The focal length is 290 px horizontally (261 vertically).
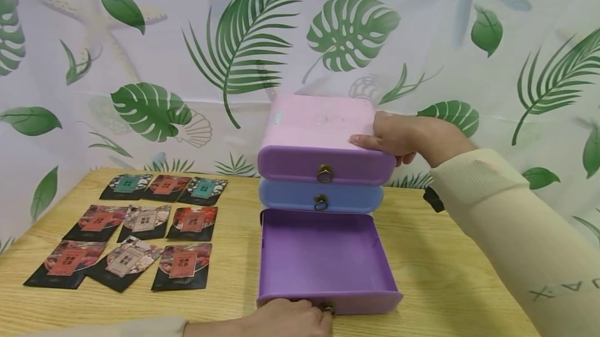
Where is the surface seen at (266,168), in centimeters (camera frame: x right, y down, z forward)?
(-5.1, 0.0, 44.2)

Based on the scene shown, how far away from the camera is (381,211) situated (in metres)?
0.62

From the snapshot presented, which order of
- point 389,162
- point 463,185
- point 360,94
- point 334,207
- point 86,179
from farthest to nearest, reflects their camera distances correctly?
point 86,179, point 360,94, point 334,207, point 389,162, point 463,185

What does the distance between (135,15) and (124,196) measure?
0.38 metres

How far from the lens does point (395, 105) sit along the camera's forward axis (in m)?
0.56

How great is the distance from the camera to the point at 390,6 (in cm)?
44.5

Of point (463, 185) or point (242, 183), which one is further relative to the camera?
point (242, 183)

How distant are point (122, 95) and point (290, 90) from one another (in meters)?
0.32

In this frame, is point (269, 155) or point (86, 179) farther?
point (86, 179)

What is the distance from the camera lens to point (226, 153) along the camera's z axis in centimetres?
64.4

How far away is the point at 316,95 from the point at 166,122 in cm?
30.7

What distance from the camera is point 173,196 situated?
0.61 metres

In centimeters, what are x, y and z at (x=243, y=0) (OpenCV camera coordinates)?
(-8.7, -28.6, 43.4)

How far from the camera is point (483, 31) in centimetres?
46.7

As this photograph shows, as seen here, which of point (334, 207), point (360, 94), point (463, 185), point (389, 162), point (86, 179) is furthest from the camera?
point (86, 179)

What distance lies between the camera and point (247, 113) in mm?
575

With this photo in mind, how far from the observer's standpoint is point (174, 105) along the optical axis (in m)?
0.56

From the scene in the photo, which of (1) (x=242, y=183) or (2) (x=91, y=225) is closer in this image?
(2) (x=91, y=225)

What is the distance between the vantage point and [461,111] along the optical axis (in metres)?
0.57

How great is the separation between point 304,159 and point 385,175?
125 millimetres

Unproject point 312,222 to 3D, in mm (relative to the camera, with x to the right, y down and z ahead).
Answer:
(24, 112, 546)

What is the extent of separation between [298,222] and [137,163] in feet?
1.33

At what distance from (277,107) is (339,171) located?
7.27 inches
